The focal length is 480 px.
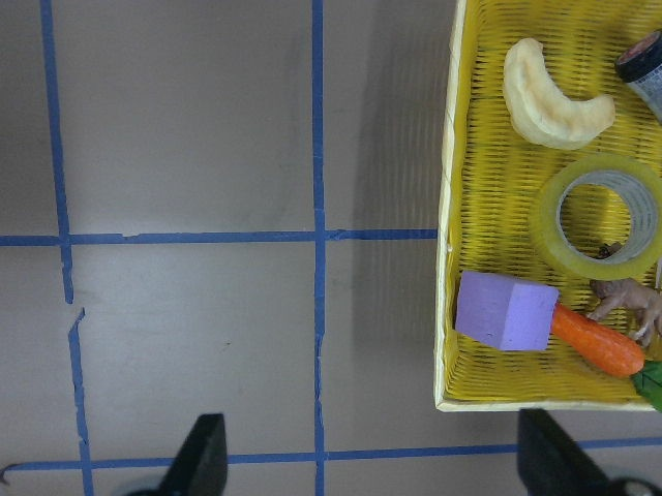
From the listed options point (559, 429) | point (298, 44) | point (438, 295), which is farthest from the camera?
point (298, 44)

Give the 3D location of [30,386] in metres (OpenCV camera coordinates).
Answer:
(-0.302, 0.138, 0.478)

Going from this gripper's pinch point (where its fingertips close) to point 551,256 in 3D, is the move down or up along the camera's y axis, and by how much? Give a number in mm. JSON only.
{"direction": "up", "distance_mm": 51}

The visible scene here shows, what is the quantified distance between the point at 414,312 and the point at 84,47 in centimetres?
39.7

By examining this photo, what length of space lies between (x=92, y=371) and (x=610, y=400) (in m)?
0.498

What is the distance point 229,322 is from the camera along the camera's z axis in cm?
47.8

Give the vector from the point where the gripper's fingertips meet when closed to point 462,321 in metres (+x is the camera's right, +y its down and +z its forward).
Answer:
(0.107, 0.009, 0.280)

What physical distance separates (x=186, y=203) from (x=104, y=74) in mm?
135

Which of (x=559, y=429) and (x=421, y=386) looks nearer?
(x=559, y=429)

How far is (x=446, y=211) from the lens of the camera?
398 millimetres

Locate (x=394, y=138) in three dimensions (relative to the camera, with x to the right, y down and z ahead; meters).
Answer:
(0.059, -0.106, 0.458)

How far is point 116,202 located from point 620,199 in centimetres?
49.0

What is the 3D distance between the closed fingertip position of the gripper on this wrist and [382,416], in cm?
36.5

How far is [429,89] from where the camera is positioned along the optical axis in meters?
0.453

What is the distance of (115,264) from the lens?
46.3 cm

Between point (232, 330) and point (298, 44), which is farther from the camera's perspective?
point (232, 330)

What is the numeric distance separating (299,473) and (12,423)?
296 mm

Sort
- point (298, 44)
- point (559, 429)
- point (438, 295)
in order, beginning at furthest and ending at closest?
point (298, 44), point (438, 295), point (559, 429)

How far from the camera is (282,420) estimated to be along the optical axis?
49.8 cm

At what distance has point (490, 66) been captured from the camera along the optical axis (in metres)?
0.444

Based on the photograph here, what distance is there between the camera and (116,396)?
48.4 cm

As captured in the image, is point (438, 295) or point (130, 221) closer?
point (438, 295)

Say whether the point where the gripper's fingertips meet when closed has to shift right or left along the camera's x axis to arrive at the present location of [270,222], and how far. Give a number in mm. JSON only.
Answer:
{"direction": "left", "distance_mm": 72}

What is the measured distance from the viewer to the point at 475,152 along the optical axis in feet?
1.500

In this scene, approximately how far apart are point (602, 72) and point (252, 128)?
33.5cm

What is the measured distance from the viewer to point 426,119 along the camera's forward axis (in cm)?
45.7

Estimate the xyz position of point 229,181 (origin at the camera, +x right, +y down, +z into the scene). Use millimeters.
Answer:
(-98, -65, 456)
